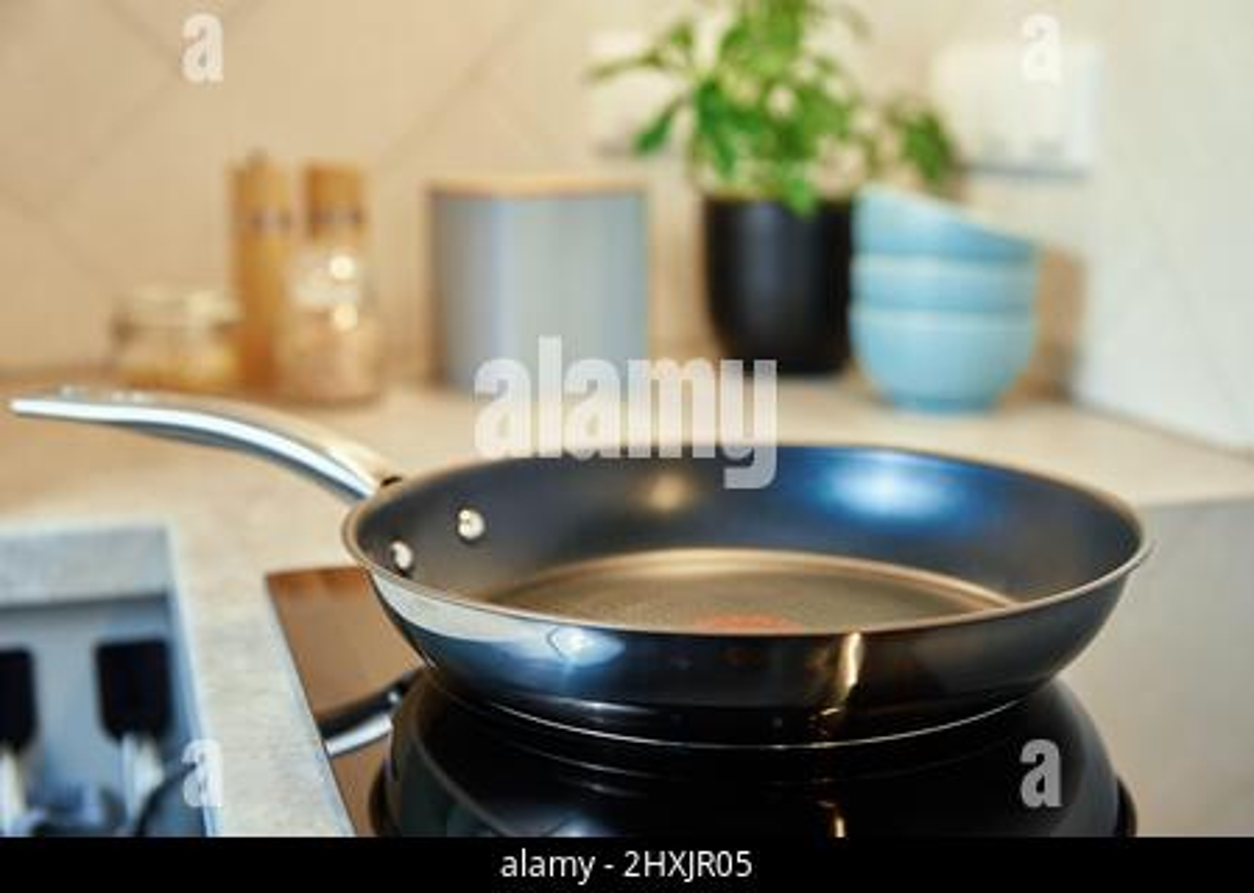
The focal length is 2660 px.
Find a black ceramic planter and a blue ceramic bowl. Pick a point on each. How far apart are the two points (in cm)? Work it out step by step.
Black ceramic planter: at (780, 283), depth: about 234.1 cm
Blue ceramic bowl: at (942, 355), depth: about 220.5 cm
Gap in the image plane: about 14.4 cm
Depth gap = 234.1 - 220.5 = 13.6 cm
Distance = sqrt(gap in the image plane^2 + depth gap^2) = sqrt(14.4^2 + 13.6^2) = 19.8 cm
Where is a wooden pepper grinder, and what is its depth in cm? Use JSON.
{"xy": [261, 263], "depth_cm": 226.2}
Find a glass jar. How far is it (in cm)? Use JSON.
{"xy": [177, 339], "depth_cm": 218.2}
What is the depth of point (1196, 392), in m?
2.148
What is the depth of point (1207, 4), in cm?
208.0
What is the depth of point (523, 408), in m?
2.267
